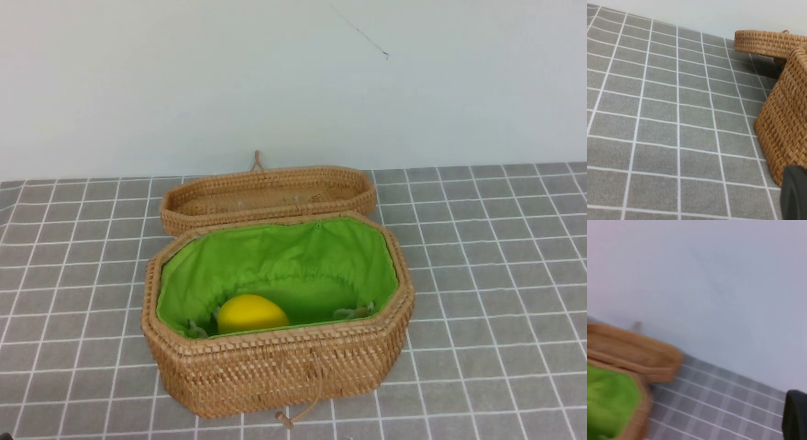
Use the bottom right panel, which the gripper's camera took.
deeper object, the surface at x=721, y=236 vs the surface at x=771, y=370: the surface at x=771, y=370
which nearer the surface at x=614, y=400 or the surface at x=707, y=322: the surface at x=614, y=400
the surface at x=775, y=366 depth (from camera): 62.5 cm
the surface at x=614, y=400 → the surface at x=771, y=370 length: 35.5 cm
